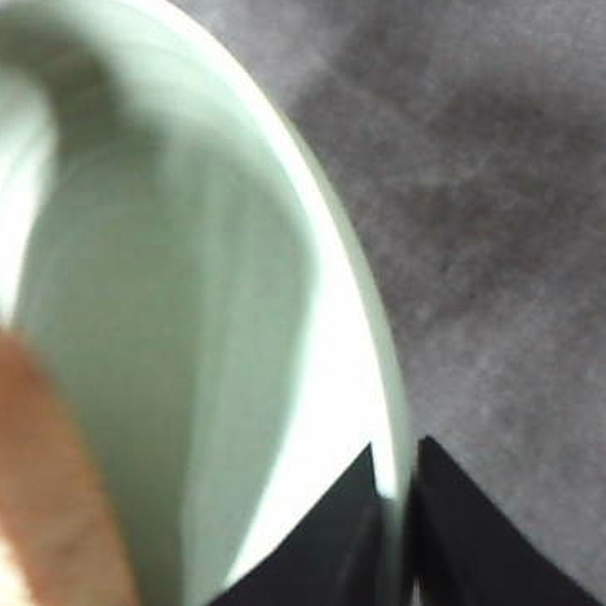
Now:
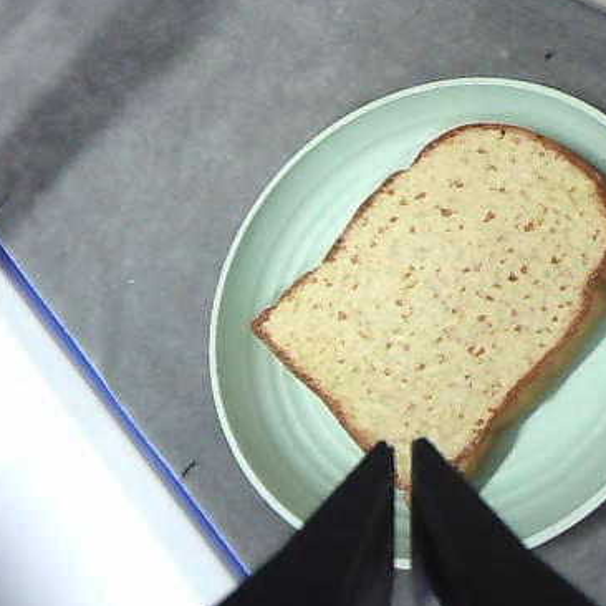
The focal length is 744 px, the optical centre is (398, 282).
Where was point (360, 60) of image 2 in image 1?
[250, 2]
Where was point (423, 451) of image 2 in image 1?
on the gripper
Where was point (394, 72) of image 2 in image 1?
[293, 15]
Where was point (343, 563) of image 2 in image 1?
on the gripper
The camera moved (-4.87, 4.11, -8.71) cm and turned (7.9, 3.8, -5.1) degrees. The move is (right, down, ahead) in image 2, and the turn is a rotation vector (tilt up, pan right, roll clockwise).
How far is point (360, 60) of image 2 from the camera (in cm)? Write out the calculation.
Same point in image 1: (250, 2)
Lens distortion: small
With the camera's turn undone = (250, 2) rotated by (-7.9, -3.8, 5.1) degrees = (226, 97)
Parallax in x = 226 - 360 = -134 px
Pixels from centre = 226 - 398 = -172 px
Depth = (focal length × move right - pixels from centre × move ahead) / parallax = (744 × (-4.87) - (-172) × (-8.71)) / (-134) = (-3623.28 - 1498.12) / (-134) = -5121.4 / (-134) = 38.2 cm
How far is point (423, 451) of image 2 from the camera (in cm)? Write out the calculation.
Same point in image 1: it moves with the camera, so can't triangulate
Estimated depth ≈ 11.4 cm
